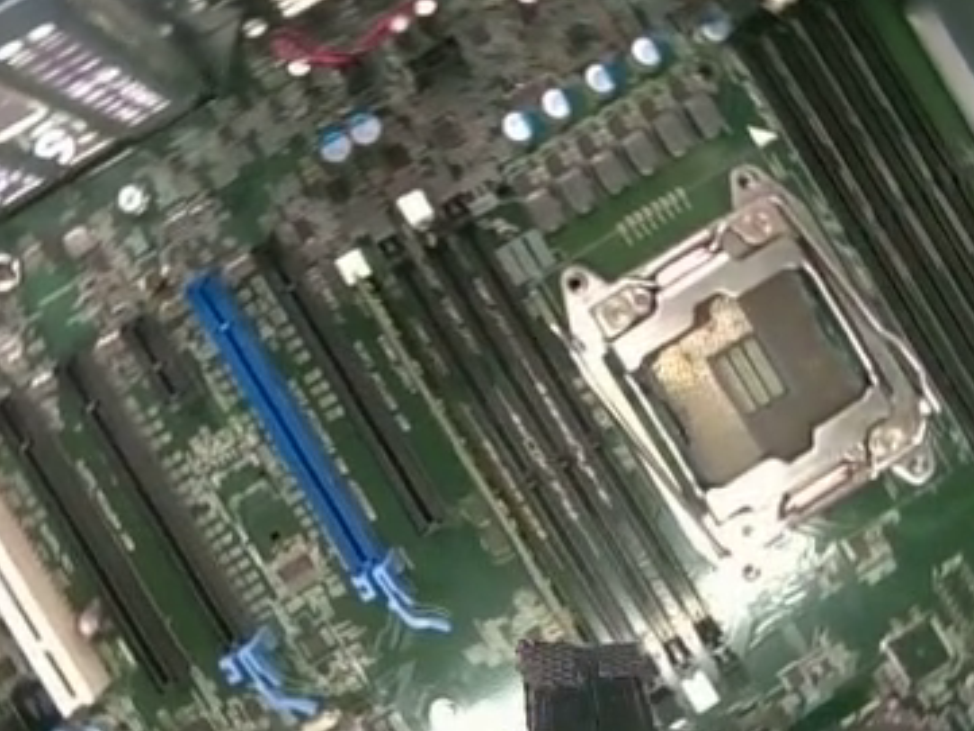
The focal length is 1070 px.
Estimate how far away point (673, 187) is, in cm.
29.8
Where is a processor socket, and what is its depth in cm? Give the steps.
Position in the image: (740, 354)
Edge pixels: (680, 244), (827, 502)
Size in the image = sqrt((827 - 680)^2 + (502 - 244)^2) = 297 px
Actual size ≈ 8.2 cm
Distance from the camera = focal length * actual size / size in the image = 1070 * 8.2 / 297 = 29.5 cm
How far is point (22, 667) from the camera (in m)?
0.286
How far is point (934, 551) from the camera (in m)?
0.299
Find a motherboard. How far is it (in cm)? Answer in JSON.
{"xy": [621, 306], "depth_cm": 29.0}
